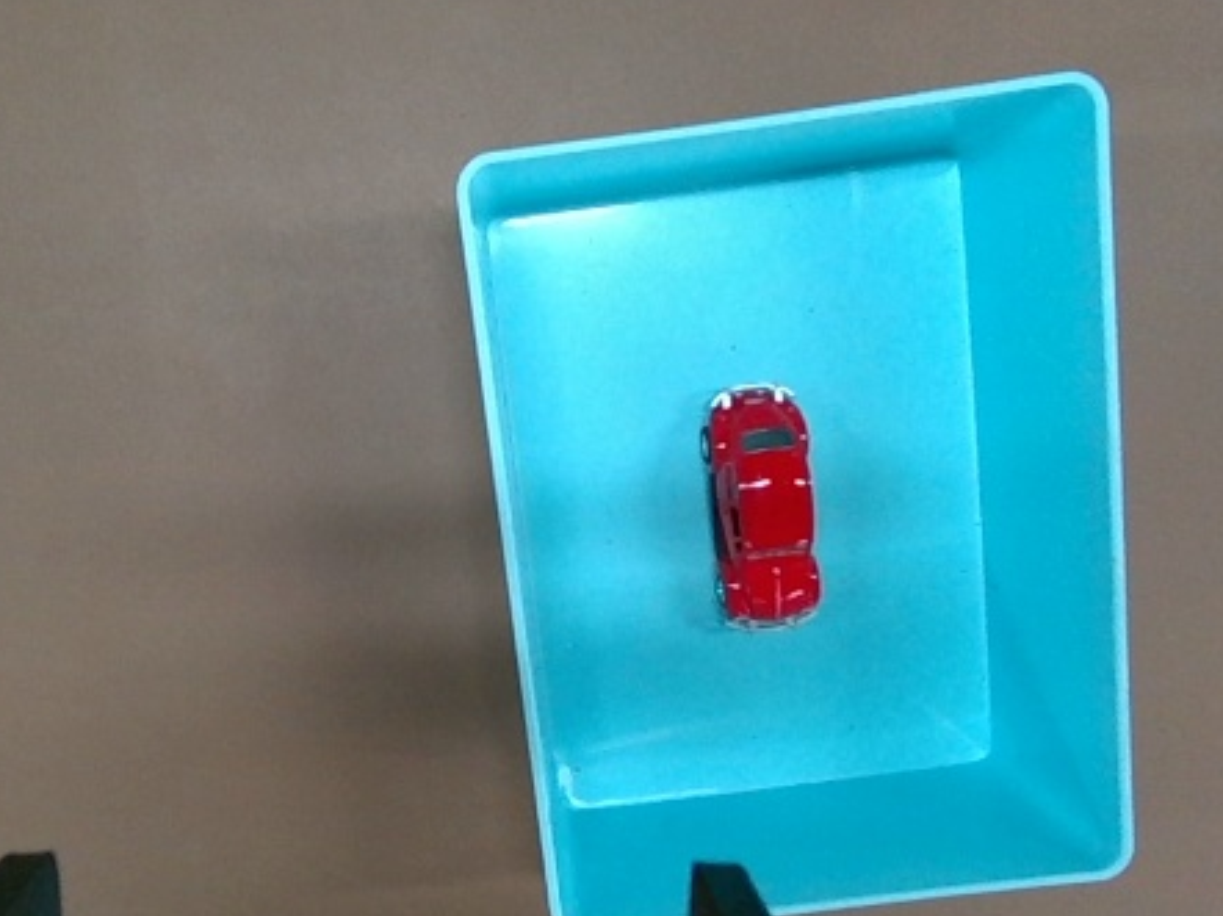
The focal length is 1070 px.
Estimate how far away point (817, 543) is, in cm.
51.5
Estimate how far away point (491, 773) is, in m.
0.536
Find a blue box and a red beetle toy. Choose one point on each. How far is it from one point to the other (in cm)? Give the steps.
Blue box: pixel (895, 258), depth ≈ 49.2 cm
Red beetle toy: pixel (753, 438), depth ≈ 48.2 cm
Offset across the image ≈ 10.8 cm
Depth offset = 49.2 - 48.2 = 1.0 cm
Total distance = √(offset across the image² + depth offset²) = √(10.8² + 1.0²) = 10.8 cm
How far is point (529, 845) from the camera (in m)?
0.541
